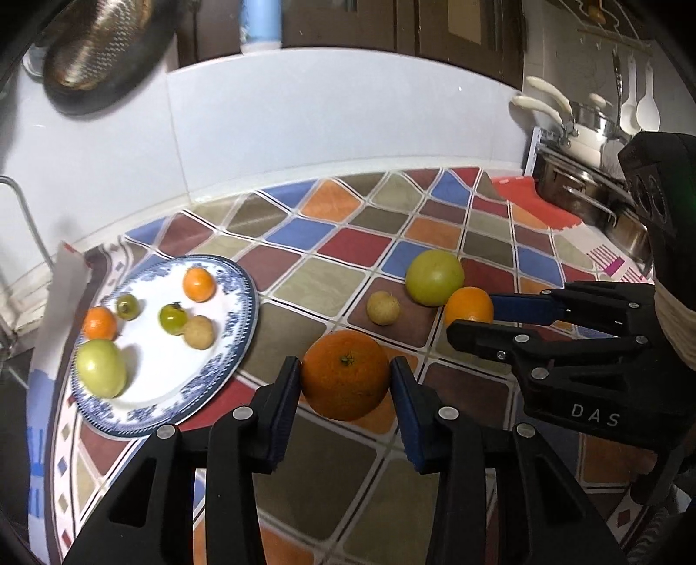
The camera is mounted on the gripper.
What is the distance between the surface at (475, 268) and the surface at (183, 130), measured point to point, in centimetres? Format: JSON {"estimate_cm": 40.9}
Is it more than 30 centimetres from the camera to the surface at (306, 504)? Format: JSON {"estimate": false}
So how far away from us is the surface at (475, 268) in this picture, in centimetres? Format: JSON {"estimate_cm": 27.3}
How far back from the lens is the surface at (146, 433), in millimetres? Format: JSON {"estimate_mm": 126}
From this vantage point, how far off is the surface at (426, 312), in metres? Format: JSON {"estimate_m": 0.226}
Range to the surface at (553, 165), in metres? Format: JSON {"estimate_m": 0.405}
